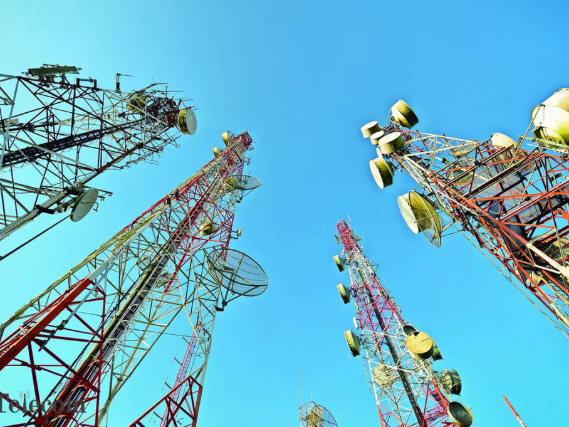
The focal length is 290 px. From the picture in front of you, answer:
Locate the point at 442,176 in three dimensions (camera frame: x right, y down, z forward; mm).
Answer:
(7569, -1772, 13864)

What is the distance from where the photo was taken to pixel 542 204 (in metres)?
11.1

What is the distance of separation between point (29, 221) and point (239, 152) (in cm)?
2089

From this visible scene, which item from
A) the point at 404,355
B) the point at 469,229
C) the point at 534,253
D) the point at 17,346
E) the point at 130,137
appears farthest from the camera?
the point at 404,355

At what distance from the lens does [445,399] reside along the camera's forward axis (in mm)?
16750

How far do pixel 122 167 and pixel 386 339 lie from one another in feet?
68.5

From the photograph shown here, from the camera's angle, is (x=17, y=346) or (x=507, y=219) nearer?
(x=17, y=346)

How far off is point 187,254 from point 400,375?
16030 mm

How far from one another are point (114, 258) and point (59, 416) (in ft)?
14.5

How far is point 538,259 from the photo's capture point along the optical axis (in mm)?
10236

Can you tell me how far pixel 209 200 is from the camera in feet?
61.1

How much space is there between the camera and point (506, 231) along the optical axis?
34.6 ft

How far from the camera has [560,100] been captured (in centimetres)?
995

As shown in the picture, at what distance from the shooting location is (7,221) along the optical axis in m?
8.50

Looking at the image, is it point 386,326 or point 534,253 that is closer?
point 534,253

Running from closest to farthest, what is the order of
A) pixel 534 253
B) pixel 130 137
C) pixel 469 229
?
pixel 534 253 → pixel 469 229 → pixel 130 137

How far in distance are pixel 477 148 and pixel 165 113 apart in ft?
57.1

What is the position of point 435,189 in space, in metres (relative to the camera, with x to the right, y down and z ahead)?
(7.00, -1.14, 13.47)

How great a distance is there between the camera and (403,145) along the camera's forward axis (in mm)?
16026

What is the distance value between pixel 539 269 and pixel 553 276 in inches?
27.4

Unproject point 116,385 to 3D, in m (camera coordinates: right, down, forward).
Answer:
(-6.21, 6.38, 11.08)

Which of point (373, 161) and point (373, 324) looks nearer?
point (373, 161)

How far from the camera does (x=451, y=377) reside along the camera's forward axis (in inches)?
770
